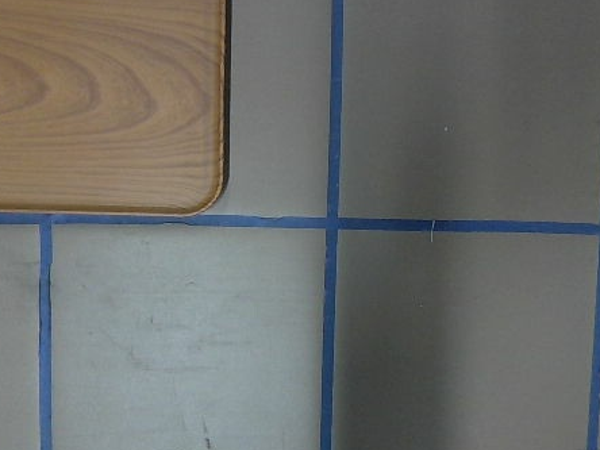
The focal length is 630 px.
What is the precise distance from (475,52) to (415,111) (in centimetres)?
7.2

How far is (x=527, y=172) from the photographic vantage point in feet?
1.754

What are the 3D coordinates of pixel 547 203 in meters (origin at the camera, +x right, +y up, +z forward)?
(0.216, 0.019, 0.536)

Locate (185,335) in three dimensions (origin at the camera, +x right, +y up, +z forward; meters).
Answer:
(-0.098, -0.096, 0.542)

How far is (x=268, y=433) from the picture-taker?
0.545 meters

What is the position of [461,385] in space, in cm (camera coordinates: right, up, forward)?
(14.3, -14.2, 54.3)

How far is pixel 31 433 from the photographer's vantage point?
545 millimetres

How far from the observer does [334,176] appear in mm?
535

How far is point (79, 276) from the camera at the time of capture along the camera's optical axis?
21.24 inches

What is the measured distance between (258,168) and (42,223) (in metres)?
0.187

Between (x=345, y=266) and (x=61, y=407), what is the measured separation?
272 mm

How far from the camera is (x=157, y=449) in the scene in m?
0.546

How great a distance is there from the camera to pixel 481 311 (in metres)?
0.540

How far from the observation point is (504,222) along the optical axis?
53.6 cm

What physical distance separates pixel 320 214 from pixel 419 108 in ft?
0.405

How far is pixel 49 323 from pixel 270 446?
0.714 feet

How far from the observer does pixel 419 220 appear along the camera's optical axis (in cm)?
53.7

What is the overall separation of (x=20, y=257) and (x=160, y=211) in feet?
0.406
